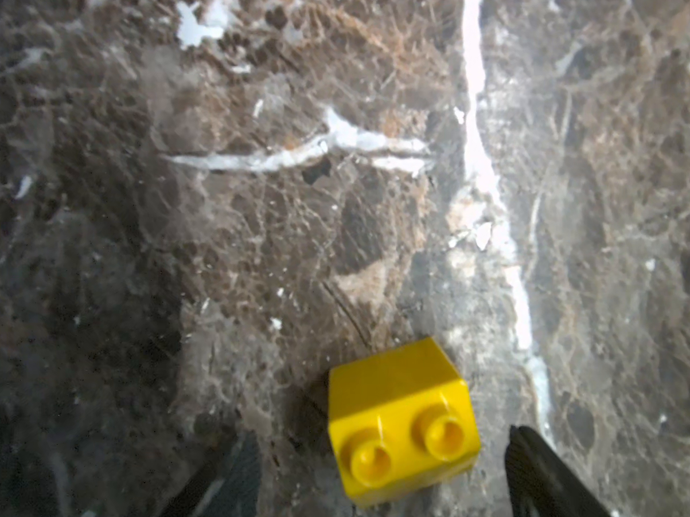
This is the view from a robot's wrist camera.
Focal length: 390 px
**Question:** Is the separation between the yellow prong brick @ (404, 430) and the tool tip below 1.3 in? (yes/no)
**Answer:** Yes.

